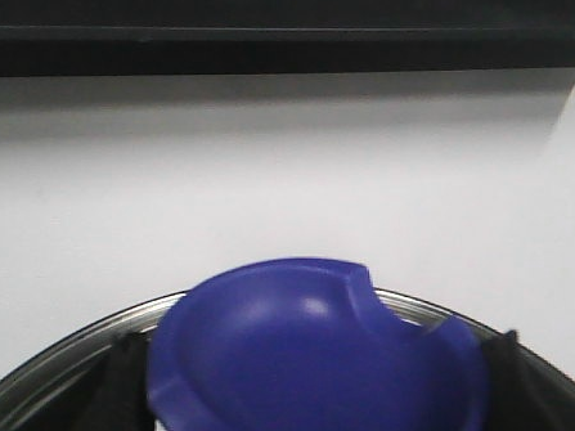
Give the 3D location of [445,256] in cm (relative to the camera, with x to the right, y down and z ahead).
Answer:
(11.6, 3.0, 46.2)

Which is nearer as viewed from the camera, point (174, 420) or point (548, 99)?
point (174, 420)

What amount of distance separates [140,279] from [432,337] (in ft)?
1.018

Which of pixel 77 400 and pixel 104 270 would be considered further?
pixel 104 270

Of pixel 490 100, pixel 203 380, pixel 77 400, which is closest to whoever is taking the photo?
pixel 77 400

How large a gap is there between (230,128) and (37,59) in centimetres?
12.8

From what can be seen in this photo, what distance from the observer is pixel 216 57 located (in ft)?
1.014

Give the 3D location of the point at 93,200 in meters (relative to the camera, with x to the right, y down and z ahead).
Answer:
(-0.114, -0.009, 0.380)

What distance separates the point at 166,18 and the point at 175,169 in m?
0.107

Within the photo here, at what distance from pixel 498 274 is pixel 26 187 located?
334 mm

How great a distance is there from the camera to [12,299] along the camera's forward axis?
15.22 inches

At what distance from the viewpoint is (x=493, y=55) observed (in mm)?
352

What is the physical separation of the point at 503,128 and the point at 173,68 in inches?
9.72

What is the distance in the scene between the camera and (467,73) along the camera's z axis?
0.421m

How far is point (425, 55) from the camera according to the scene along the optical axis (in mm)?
341

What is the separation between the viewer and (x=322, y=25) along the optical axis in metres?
0.324

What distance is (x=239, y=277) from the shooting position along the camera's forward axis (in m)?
0.132

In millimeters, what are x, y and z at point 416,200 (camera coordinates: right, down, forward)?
(90, -11, 441)

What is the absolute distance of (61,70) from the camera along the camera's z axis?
0.293 meters

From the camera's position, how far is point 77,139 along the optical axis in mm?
366

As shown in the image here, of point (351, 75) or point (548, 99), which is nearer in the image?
point (351, 75)

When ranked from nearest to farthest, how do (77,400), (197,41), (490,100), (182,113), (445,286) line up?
(77,400), (197,41), (182,113), (490,100), (445,286)

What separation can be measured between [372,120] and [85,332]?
0.265 meters
